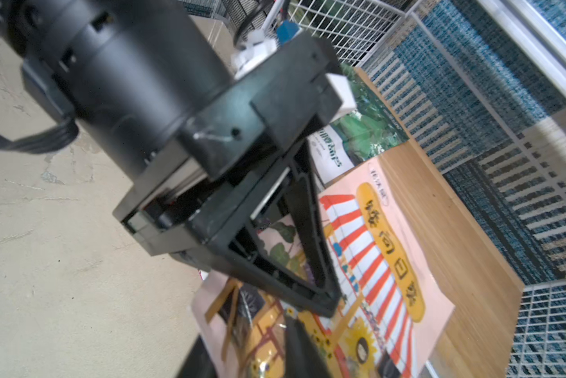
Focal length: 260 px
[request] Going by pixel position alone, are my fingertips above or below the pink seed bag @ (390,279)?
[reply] In the camera image, the fingertips are below the pink seed bag @ (390,279).
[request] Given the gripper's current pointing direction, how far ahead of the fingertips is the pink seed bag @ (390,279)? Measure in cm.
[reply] 6.6 centimetres forward.
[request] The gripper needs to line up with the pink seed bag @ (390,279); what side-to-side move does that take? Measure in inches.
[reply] Approximately 3.5 inches right.
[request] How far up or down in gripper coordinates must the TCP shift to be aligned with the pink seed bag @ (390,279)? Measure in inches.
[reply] The gripper should go 1.5 inches down.
